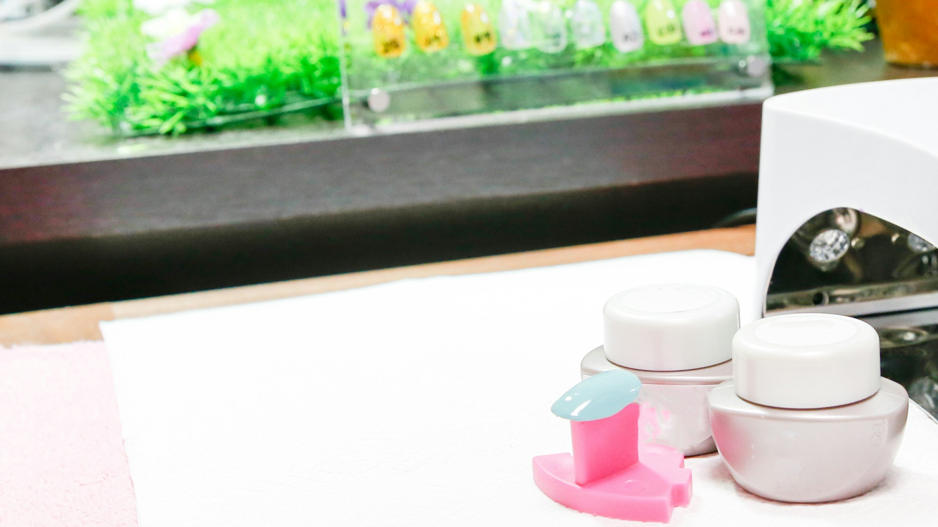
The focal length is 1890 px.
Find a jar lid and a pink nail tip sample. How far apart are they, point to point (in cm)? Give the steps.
Jar lid: pixel (807, 360), depth: about 48.4 cm
Pink nail tip sample: pixel (612, 457), depth: about 50.5 cm
Difference in the image plane: about 5.8 cm
Depth difference = 50.5 - 48.4 = 2.1 cm
Total distance = sqrt(difference in the image plane^2 + depth difference^2) = sqrt(5.8^2 + 2.1^2) = 6.2 cm
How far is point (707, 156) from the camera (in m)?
0.92
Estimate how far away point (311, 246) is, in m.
0.92
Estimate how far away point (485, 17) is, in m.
0.90
